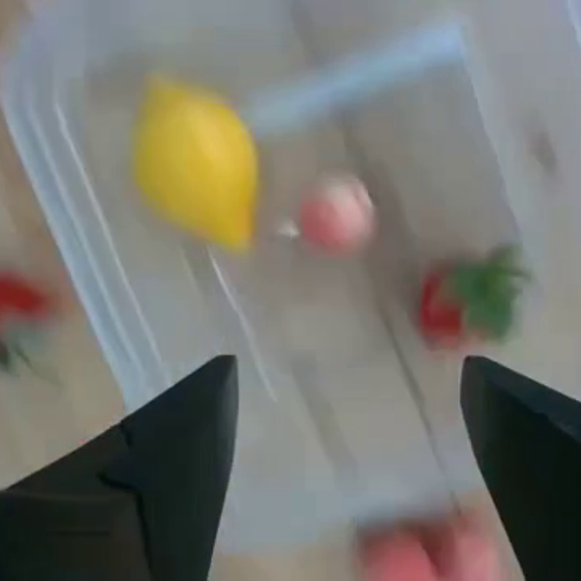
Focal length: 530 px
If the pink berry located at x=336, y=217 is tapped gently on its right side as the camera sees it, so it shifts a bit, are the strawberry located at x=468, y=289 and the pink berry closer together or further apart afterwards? Further apart.
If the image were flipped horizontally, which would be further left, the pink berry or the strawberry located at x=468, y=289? The strawberry.
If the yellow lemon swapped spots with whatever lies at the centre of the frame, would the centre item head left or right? Left.
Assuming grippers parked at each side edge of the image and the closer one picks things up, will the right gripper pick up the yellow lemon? No.
